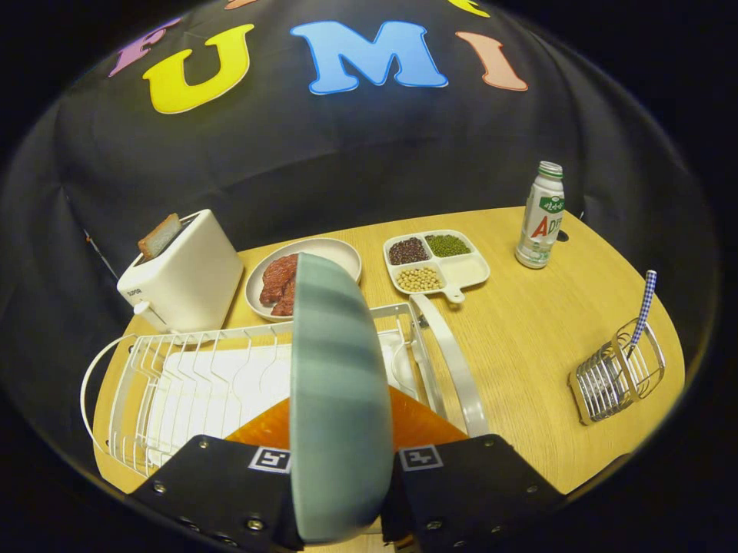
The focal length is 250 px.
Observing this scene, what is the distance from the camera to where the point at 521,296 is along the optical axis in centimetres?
32.6

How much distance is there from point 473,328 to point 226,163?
1.971ft

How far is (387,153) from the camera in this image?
52.9 cm

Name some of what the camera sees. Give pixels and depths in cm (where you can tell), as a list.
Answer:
- spoon [645, 304]
- plate [335, 400]
- toaster [181, 273]: 25.5 cm
- divided tray [440, 264]: 38.8 cm
- white wire dish rack [197, 384]
- bottle [540, 214]: 30.1 cm

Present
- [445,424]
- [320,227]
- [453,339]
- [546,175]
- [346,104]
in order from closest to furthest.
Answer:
1. [445,424]
2. [453,339]
3. [546,175]
4. [346,104]
5. [320,227]

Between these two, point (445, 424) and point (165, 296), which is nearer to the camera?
point (445, 424)

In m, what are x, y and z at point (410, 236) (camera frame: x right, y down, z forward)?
(0.079, -0.086, 0.465)

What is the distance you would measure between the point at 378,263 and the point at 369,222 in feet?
0.783

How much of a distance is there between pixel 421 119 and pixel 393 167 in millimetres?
168

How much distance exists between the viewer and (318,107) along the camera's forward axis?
42.4cm

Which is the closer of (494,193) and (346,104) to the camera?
(346,104)

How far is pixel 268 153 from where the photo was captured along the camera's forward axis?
18.23 inches

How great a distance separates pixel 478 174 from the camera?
60.2cm

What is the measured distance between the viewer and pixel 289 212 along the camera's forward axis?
0.561 metres

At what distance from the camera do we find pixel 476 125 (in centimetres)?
51.0

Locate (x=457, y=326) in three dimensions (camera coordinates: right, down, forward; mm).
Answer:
(115, 73, 305)

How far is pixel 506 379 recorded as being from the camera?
231 mm

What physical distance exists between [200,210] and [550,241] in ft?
2.380
